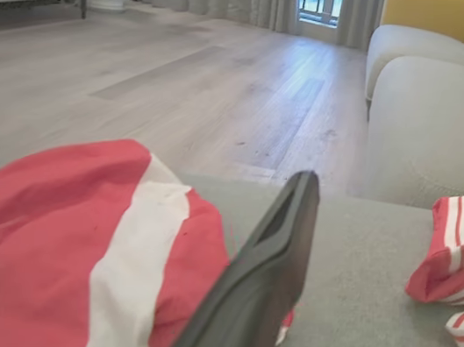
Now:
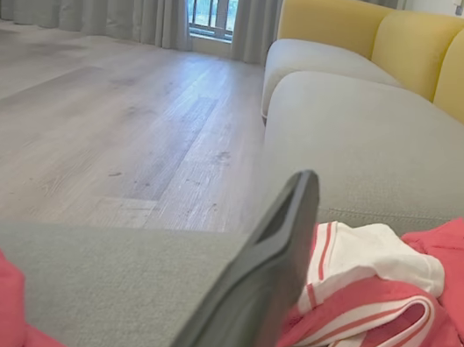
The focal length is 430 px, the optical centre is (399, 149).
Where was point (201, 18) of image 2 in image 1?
[310, 4]
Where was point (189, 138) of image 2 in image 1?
[299, 115]
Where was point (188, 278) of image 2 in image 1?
[338, 232]
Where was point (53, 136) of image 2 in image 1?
[188, 106]
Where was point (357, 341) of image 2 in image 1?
out of view
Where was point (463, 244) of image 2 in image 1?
out of view
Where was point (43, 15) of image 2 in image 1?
out of view
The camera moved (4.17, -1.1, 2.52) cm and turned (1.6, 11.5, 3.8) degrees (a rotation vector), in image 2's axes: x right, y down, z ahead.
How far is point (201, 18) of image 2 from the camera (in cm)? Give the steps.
Same point in image 1: (310, 4)
Lens distortion: small
Without the rotation = (310, 4) rotated by (-1.6, -11.5, -3.8) degrees = (206, 18)
Shift in x = 206 - 201 = 5 px, too small to triangulate
Estimated depth ≈ 346.5 cm
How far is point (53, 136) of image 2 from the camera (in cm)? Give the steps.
Same point in image 1: (188, 106)
Lens distortion: too large to triangulate
Estimated depth ≈ 136.5 cm
